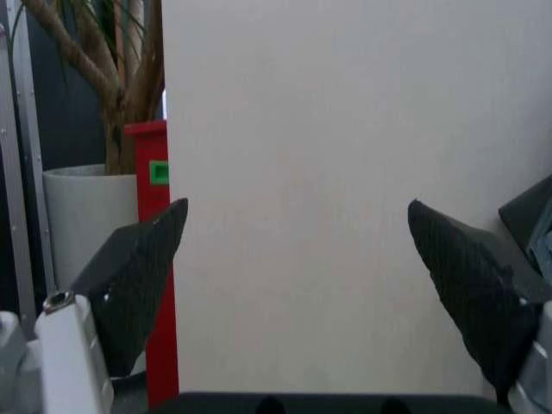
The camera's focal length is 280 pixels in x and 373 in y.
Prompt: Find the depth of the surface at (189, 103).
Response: 0.434 meters

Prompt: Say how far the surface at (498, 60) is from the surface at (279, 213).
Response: 0.322 meters

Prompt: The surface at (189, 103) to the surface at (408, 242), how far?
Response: 0.364 meters

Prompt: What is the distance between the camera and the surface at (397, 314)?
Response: 0.411 meters

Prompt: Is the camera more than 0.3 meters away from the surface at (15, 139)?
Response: Yes

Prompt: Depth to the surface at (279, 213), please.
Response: 0.428 meters

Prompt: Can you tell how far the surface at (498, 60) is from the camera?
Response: 0.346 meters

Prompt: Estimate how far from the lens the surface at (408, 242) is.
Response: 0.396 meters

